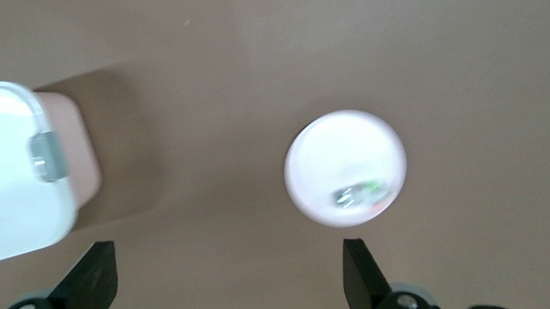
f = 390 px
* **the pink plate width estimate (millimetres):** 195
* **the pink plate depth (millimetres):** 625
